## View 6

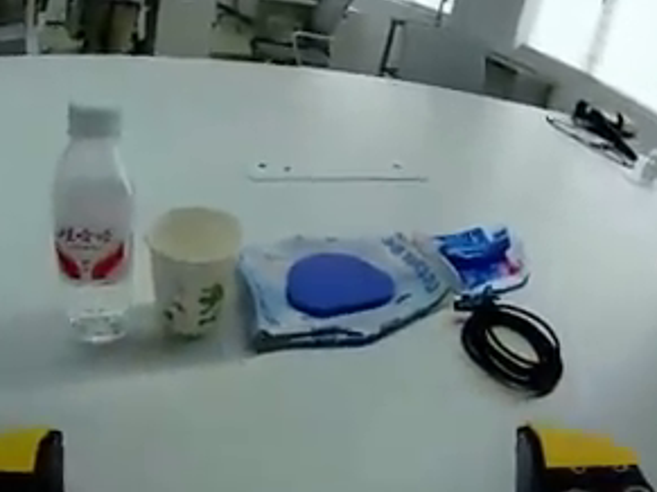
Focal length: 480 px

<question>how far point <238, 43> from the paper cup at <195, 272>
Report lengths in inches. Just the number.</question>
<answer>140.4</answer>
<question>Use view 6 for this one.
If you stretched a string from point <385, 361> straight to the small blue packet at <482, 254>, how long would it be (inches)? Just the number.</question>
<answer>8.5</answer>
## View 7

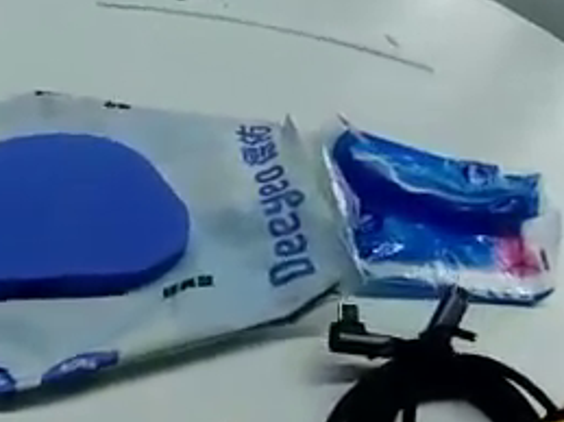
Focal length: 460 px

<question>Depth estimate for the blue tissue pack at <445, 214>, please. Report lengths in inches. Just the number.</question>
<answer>8.5</answer>
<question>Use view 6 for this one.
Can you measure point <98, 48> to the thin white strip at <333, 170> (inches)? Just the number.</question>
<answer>98.1</answer>
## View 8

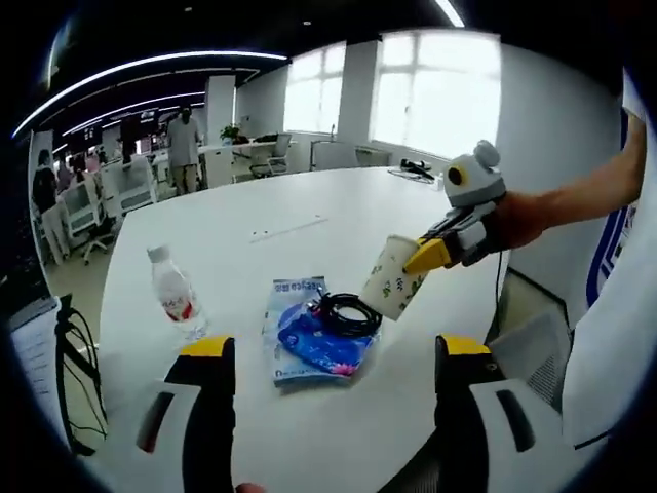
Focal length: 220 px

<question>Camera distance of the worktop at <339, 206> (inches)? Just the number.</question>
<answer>32.4</answer>
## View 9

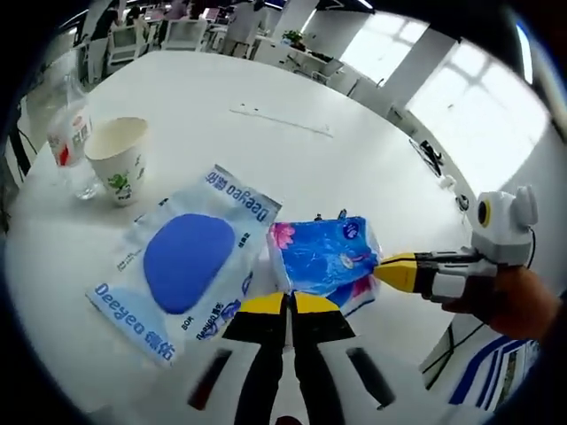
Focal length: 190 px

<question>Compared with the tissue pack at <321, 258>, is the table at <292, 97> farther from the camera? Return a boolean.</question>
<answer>true</answer>
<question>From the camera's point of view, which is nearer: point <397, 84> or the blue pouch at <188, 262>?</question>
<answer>blue pouch at <188, 262></answer>
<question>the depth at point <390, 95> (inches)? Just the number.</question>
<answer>87.6</answer>
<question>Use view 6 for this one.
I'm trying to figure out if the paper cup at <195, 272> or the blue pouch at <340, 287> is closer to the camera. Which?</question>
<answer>paper cup</answer>
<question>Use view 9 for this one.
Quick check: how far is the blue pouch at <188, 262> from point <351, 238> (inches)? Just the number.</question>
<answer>6.4</answer>
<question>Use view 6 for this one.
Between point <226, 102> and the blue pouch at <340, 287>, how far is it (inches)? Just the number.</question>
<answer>20.0</answer>
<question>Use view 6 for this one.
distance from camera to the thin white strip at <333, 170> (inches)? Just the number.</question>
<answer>26.3</answer>
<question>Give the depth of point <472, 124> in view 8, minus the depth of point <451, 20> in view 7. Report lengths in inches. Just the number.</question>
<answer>45.8</answer>
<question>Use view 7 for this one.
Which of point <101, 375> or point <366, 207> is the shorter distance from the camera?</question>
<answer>point <101, 375></answer>
